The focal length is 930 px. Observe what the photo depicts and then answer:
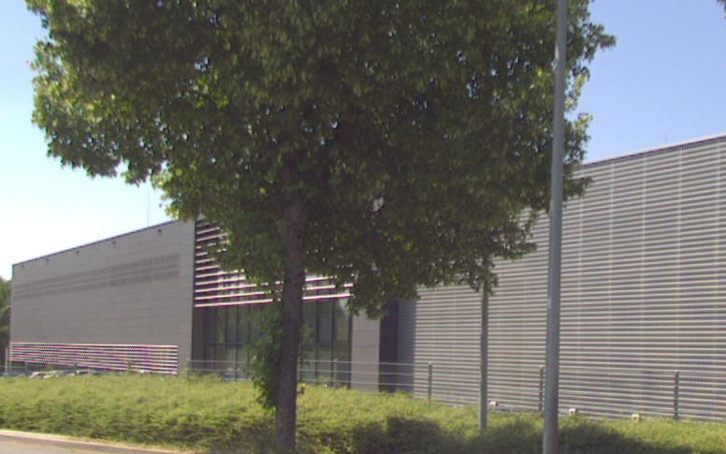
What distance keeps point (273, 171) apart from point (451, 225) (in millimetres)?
3233

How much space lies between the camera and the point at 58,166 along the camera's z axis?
14.2 m

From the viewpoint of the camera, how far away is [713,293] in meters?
25.1

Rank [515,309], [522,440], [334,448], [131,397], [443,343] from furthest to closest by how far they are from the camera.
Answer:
[443,343], [515,309], [131,397], [334,448], [522,440]

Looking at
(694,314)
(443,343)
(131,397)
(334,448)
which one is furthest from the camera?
(443,343)

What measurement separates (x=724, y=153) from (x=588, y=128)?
16.3 meters

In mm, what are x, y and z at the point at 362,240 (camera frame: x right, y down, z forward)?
(-2, 195, 13717)

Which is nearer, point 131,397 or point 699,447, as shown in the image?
point 699,447

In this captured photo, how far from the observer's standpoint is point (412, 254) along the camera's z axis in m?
15.0

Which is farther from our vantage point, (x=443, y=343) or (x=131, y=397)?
(x=443, y=343)

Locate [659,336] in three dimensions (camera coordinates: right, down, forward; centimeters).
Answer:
(846, 304, 2634)

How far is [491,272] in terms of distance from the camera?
13118 millimetres

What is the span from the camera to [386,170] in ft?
37.6

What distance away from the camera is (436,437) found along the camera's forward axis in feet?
50.9

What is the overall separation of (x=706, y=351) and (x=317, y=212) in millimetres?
16027

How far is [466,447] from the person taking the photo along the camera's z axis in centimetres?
1479

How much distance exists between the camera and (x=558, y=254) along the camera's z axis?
9.59 metres

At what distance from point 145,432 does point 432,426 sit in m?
7.04

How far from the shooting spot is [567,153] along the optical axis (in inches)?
391

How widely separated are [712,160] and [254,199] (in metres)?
15.9

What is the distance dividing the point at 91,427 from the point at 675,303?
1599cm

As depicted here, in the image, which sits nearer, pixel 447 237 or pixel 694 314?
pixel 447 237

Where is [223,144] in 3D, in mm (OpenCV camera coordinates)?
(-1888, -1074, 12934)
